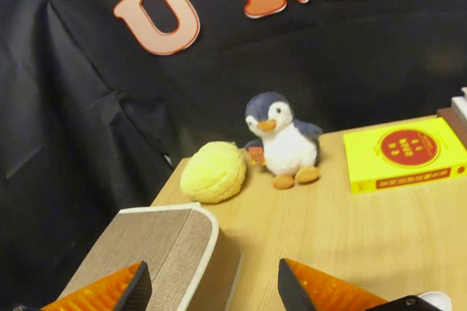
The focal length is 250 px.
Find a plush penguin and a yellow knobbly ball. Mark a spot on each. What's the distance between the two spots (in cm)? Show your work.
Plush penguin: pixel (286, 134), depth ≈ 52.7 cm
Yellow knobbly ball: pixel (214, 172), depth ≈ 56.3 cm
Offset in the image plane ≈ 18.0 cm
Depth offset = 56.3 − 52.7 = 3.6 cm
Distance = √(offset in the image plane² + depth offset²) = √(18.0² + 3.6²) = 18.4 cm
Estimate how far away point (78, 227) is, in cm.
89.2
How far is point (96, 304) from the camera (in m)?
0.088
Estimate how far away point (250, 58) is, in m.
0.682
